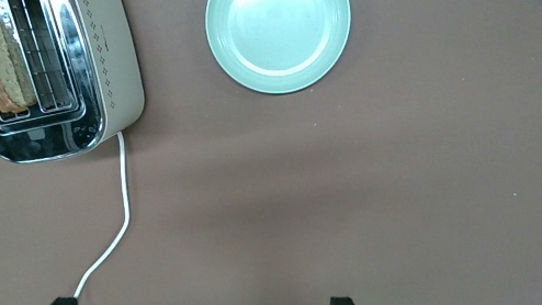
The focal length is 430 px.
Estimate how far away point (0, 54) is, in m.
0.442
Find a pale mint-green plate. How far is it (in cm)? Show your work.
Position in the image: (279, 11)
Endpoints: (205, 18), (350, 18)
Apparent size = 350 − 205 = 145 px
Actual size ≈ 19.8 cm
Distance from the camera = focal length × actual size / apparent size = 430 × 19.8 / 145 = 58.7 cm
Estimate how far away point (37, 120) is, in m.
0.476
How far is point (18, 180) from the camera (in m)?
0.702
